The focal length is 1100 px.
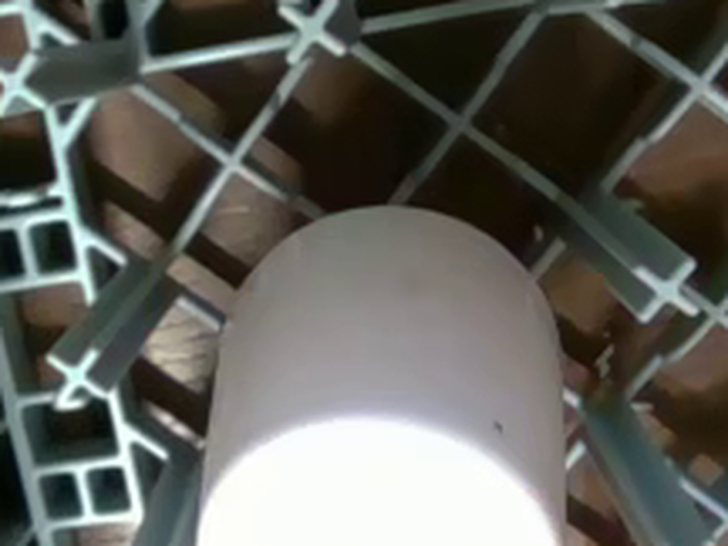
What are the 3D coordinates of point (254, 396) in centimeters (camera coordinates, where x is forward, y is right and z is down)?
(17.8, -1.8, 2.0)

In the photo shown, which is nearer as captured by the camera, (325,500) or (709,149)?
(325,500)

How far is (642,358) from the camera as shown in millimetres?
281

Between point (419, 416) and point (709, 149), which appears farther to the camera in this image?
point (709, 149)

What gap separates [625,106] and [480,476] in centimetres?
13.5

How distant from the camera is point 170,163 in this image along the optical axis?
278 mm

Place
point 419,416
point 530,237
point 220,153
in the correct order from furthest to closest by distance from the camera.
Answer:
point 530,237
point 220,153
point 419,416

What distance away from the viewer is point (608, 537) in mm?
290

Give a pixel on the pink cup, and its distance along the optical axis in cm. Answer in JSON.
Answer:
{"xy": [379, 463], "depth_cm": 16.3}

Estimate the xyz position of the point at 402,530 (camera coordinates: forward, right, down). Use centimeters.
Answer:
(16.5, 0.5, 3.9)

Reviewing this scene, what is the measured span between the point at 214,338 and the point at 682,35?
0.136 metres

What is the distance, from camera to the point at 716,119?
0.268m

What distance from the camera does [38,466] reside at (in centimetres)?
28.3

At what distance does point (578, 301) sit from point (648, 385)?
0.096ft

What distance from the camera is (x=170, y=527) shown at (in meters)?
0.239

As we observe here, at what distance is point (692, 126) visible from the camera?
27.0 cm

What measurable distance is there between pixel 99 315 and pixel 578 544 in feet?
0.471

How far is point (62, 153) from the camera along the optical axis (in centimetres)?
26.5
